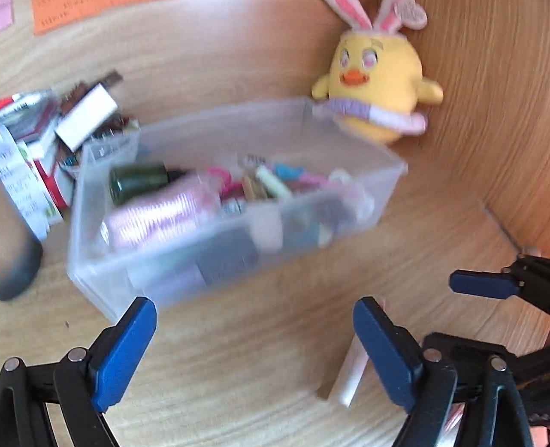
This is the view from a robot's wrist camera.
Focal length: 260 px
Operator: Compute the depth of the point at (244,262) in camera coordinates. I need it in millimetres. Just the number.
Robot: 185
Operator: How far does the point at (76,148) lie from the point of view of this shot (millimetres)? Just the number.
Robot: 221
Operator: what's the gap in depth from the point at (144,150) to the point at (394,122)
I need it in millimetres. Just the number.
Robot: 48
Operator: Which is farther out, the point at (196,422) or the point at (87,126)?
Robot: point at (87,126)
